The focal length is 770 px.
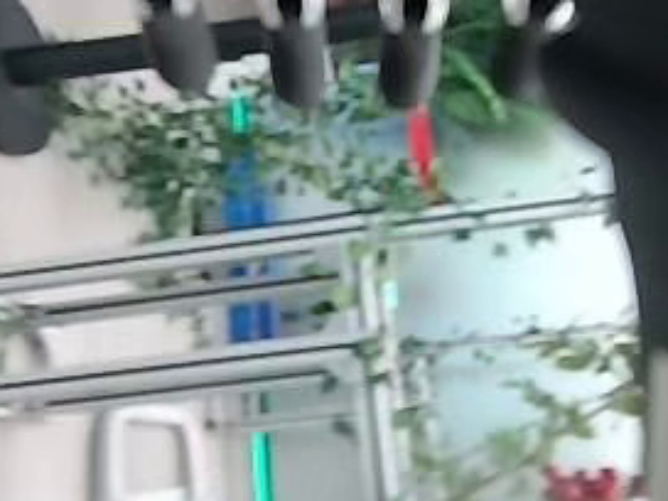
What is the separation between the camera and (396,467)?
2.593 ft

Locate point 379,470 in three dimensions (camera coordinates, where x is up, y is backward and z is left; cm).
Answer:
(-23.1, -78.5, -4.8)

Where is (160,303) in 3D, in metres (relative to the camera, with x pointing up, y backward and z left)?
(-0.090, -1.293, 0.284)

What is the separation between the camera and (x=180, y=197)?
69.69 inches

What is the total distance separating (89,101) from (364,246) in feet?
2.89

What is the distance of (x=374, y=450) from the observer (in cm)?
79.5

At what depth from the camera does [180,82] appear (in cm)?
17.5

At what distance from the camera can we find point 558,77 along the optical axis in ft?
0.25

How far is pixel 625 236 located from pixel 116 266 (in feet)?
3.14

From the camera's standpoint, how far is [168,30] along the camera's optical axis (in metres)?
0.16

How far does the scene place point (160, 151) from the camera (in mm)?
1674

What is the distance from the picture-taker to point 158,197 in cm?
175.0

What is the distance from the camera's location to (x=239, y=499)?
1.82 m

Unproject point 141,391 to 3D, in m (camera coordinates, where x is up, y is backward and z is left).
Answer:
(-0.179, -0.972, 0.240)
